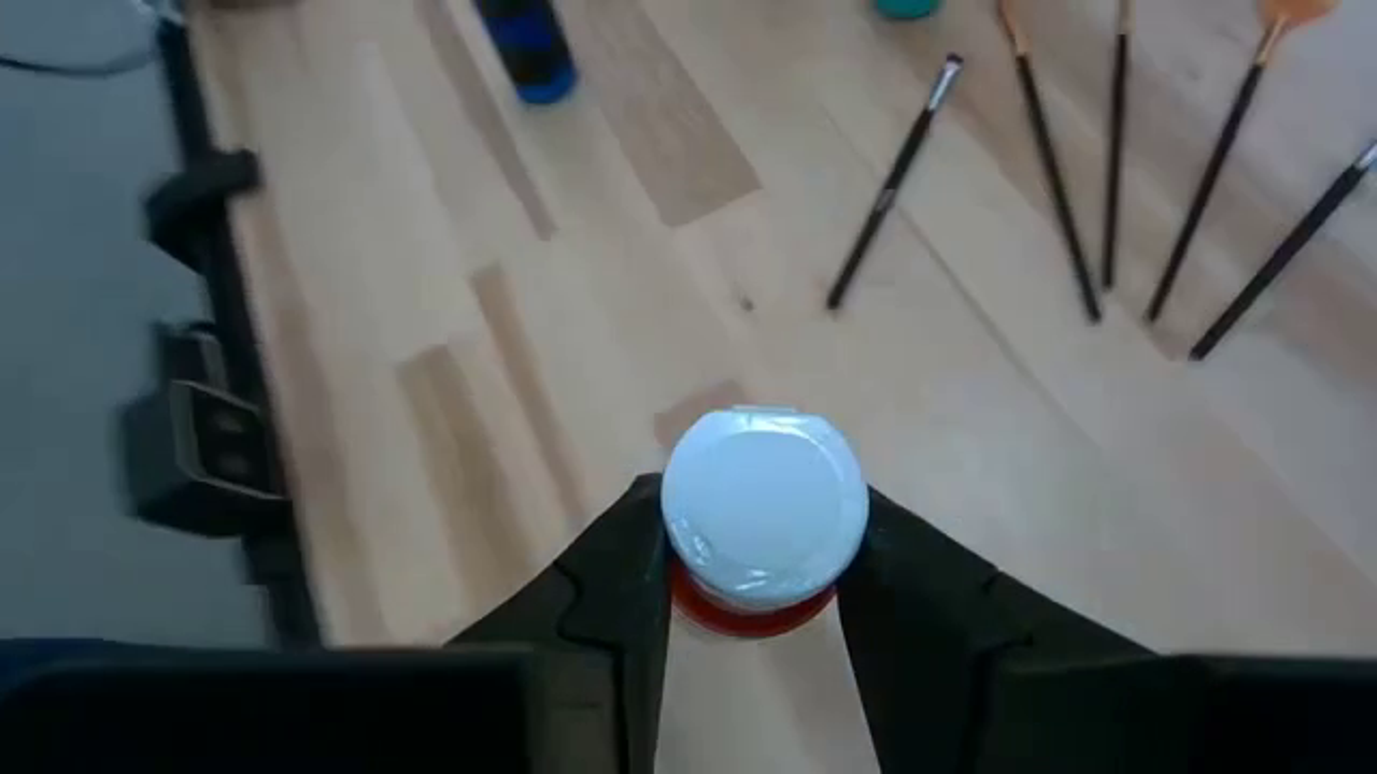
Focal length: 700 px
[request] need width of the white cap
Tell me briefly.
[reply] I'd estimate 0.027 metres.
